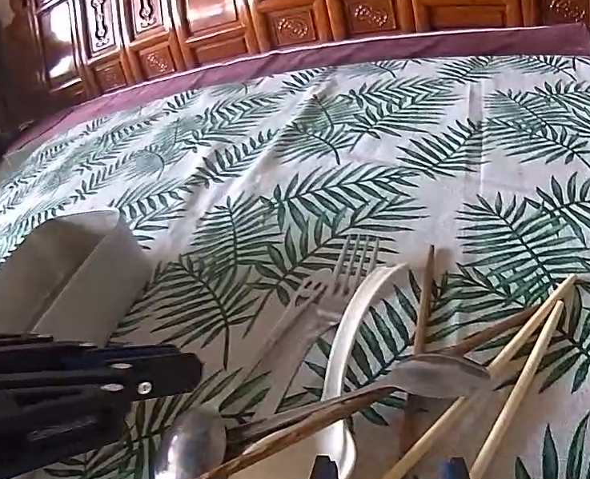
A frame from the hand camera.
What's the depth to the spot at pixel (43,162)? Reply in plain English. From the viewpoint of this photo, the spot at pixel (43,162) is 767mm away.
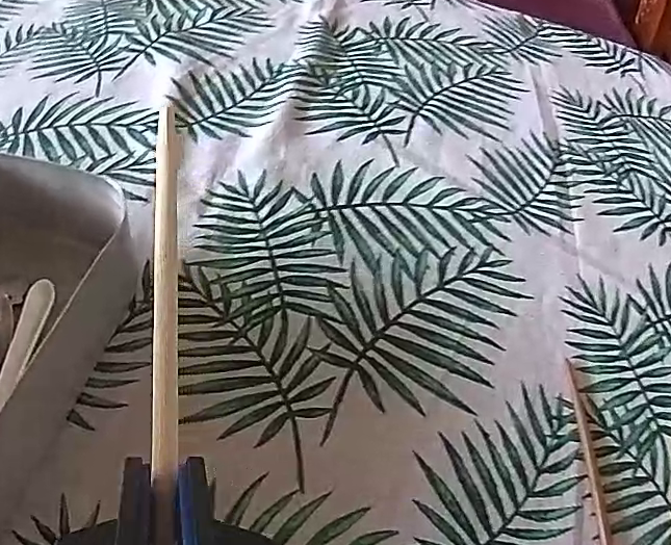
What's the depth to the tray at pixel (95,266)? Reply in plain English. From the viewpoint of this photo, the tray at pixel (95,266) is 241mm away.
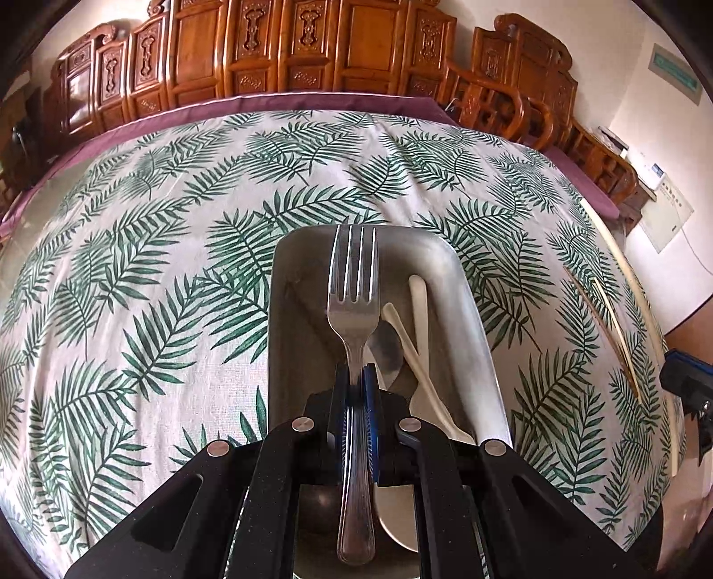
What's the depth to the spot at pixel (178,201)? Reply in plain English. From the viewpoint of this photo, the spot at pixel (178,201) is 253mm away.
